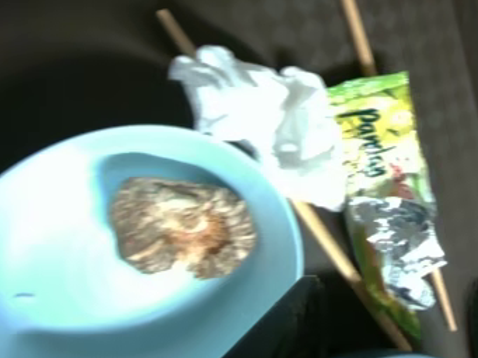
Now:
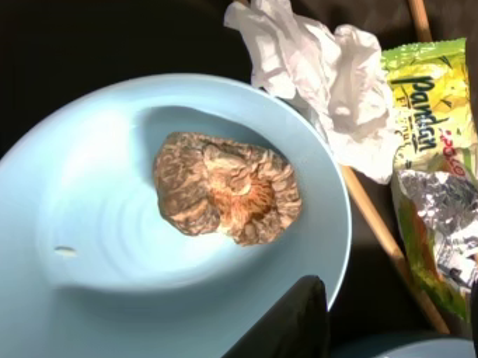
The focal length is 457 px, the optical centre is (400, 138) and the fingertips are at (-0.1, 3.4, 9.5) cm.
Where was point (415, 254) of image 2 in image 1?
[370, 276]
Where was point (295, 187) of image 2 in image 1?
[248, 221]
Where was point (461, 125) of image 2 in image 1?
[409, 151]
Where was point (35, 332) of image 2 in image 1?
out of view
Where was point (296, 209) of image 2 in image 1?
[251, 242]
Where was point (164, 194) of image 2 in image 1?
[121, 236]
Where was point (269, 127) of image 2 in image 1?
[220, 167]
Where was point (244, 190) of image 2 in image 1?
[199, 227]
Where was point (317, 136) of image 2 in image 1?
[264, 175]
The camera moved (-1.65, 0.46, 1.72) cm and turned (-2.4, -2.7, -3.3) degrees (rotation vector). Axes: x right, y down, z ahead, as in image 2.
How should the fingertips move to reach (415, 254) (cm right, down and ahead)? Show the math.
Same point in image 1: (370, 276)
Lens distortion: small
Without the rotation = (370, 276) rotated by (2.4, 2.7, 3.3) degrees = (385, 254)
Parallax in x = 385 - 415 = -30 px
Pixels from centre = 385 - 400 = -15 px
Depth = (focal length * move right - pixels from centre * move ahead) / parallax = (457 * (-1.65) - (-15) * 1.72) / (-30) = (-754.05 - (-25.8)) / (-30) = -728.25 / (-30) = 24.3 cm
Right of the camera = (x - centre x) * depth / focal length = (415 - 400) * 24.3 / 457 = 0.8 cm
Down from the camera = (y - centre y) * depth / focal length = (254 - 138) * 24.3 / 457 = 6.2 cm
Offset = (right, down, depth) - fingertips = (0.8, 6.2, 24.3) - (-0.1, 3.4, 9.5) = (0.9, 2.8, 14.8) cm
Between the fingers? no
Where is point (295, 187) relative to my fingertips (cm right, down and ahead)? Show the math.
Same point in image 1: (248, 221)
Lens distortion: small
Without the rotation = (248, 221) rotated by (2.4, 2.7, 3.3) degrees = (269, 192)
Parallax in x = 269 - 295 = -26 px
Pixels from centre = 269 - 400 = -131 px
Depth = (focal length * move right - pixels from centre * move ahead) / parallax = (457 * (-1.65) - (-131) * 1.72) / (-26) = (-754.05 - (-225.32)) / (-26) = -528.73 / (-26) = 20.3 cm
Right of the camera = (x - centre x) * depth / focal length = (295 - 400) * 20.3 / 457 = -4.7 cm
Down from the camera = (y - centre y) * depth / focal length = (187 - 138) * 20.3 / 457 = 2.2 cm
Offset = (right, down, depth) - fingertips = (-4.7, 2.2, 20.3) - (-0.1, 3.4, 9.5) = (-4.6, -1.2, 10.8) cm
Between the fingers? no
